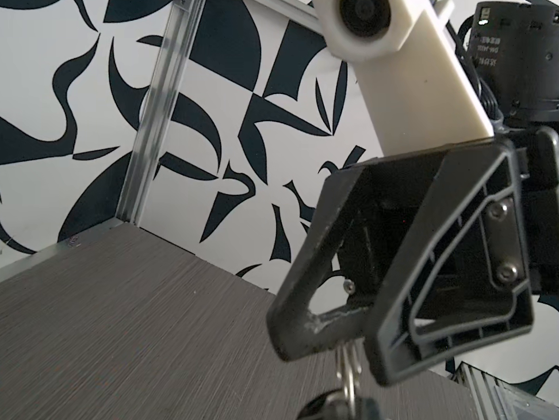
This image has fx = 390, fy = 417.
the spot at 57,255 observed depth (m): 0.631
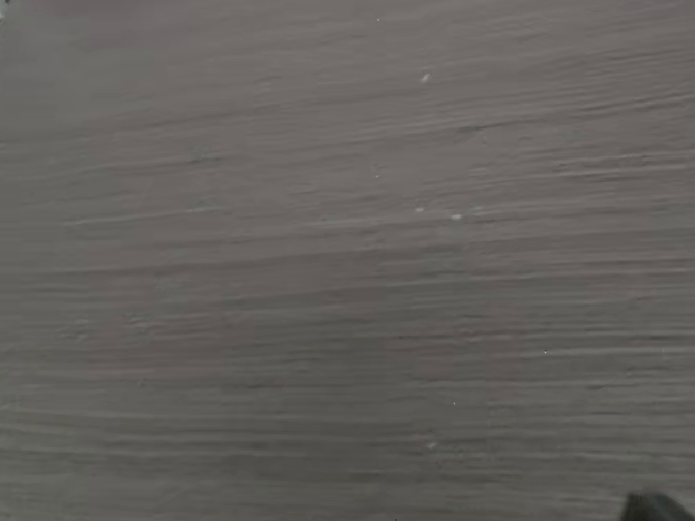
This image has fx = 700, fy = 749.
the spot at 69,463 observed depth (m): 0.274
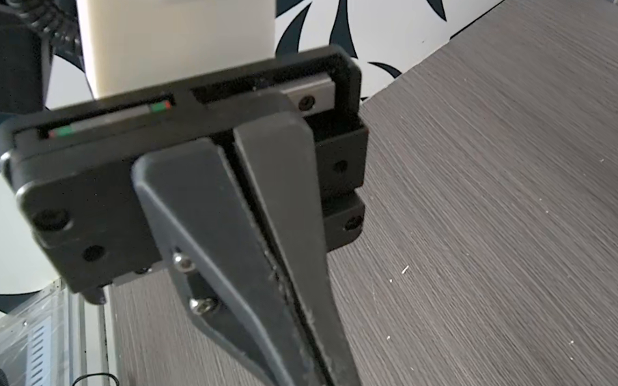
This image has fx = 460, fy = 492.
the spot at 199,186 observed depth (m): 0.116
